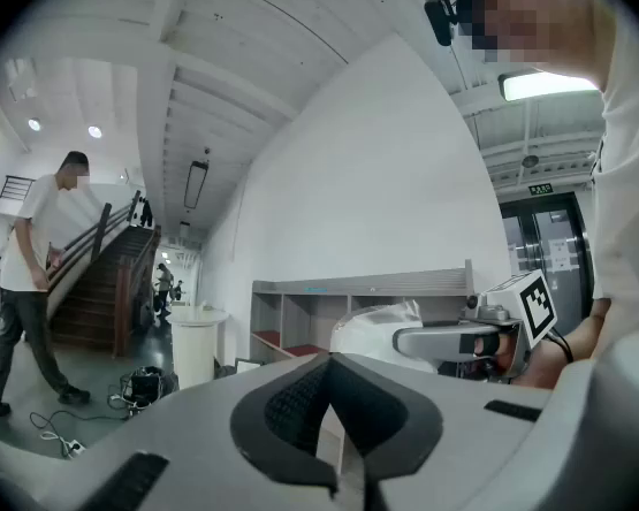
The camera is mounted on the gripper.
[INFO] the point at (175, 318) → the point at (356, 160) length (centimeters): 154.4
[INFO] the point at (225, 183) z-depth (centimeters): 243.8
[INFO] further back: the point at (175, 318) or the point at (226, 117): point at (226, 117)
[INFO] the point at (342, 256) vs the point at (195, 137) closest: point at (342, 256)
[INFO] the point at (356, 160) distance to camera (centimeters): 67.5
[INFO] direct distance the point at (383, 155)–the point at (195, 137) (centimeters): 215.6
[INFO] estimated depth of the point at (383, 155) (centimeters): 57.5
